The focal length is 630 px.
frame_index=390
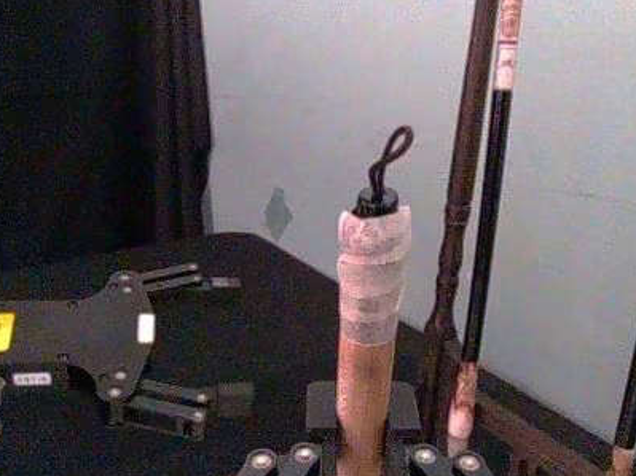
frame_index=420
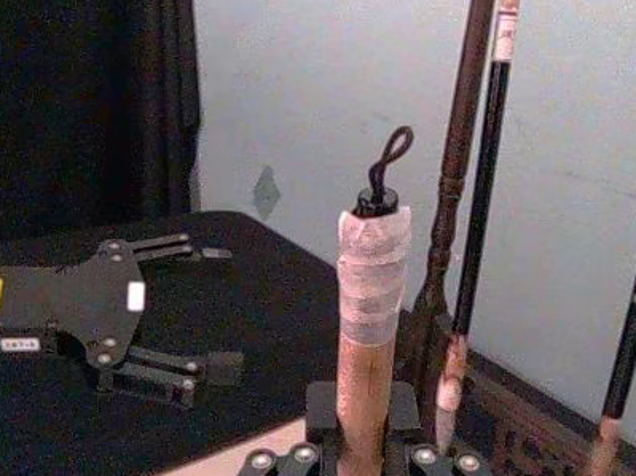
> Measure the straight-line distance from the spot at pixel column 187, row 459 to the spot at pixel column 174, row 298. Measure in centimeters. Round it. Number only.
23
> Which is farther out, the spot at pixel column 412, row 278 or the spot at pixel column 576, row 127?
spot at pixel column 412, row 278
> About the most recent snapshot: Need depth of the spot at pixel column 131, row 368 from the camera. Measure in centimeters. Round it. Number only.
31
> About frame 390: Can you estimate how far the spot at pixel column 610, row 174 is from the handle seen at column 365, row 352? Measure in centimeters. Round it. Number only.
36
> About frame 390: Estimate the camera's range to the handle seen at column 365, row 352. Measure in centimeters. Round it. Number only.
13
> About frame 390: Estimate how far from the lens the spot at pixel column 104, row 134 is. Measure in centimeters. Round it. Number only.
89
